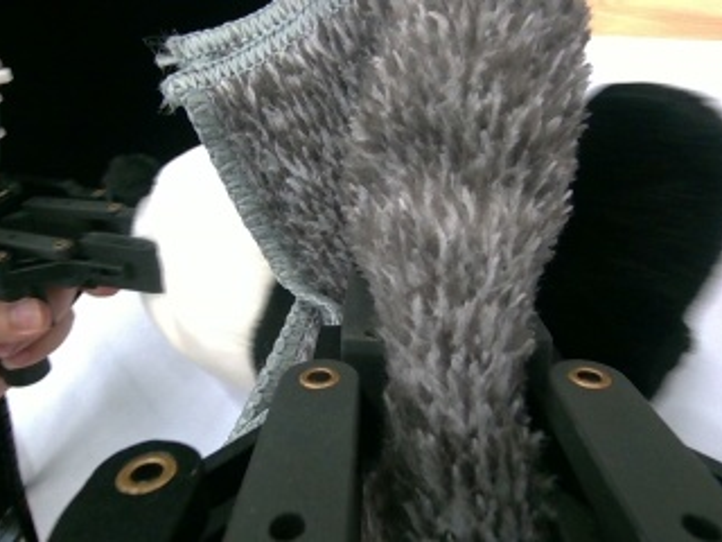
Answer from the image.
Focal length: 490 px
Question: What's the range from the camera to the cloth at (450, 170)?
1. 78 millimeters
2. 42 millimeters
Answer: 1

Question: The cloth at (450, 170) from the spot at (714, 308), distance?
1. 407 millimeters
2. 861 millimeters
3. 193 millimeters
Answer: 3

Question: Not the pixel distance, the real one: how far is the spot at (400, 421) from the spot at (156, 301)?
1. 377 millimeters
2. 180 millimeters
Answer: 2

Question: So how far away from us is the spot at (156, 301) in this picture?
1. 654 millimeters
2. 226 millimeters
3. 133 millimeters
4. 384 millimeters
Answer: 2

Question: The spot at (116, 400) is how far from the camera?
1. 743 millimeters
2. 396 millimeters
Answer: 2

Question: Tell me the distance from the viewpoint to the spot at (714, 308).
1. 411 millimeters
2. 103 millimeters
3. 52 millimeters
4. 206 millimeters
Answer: 4

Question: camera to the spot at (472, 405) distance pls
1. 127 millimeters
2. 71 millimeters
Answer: 2

